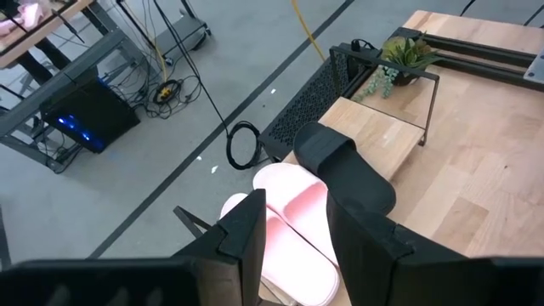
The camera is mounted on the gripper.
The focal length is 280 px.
1. Can you tell how far the spot at pixel <73, 179> is from the camera in m?
Approx. 2.22 m.
2. What's the z-distance of the pink slides seen at <289, 229> from the camera in m?
Approx. 0.46 m.
3. What's the camera-distance offset of the spot at pixel <286, 37> beyond the spot at pixel <328, 87> in m?
Approx. 1.25 m.
4. What's the camera's distance to the spot at pixel <92, 131> in m?
Approx. 2.19 m.
5. depth check: the spot at pixel <150, 82> vs the spot at pixel <333, 201>, which is farther
The spot at pixel <150, 82>.
6. Depth of the spot at pixel <206, 31> from the viewer in m?
Approx. 2.68 m.
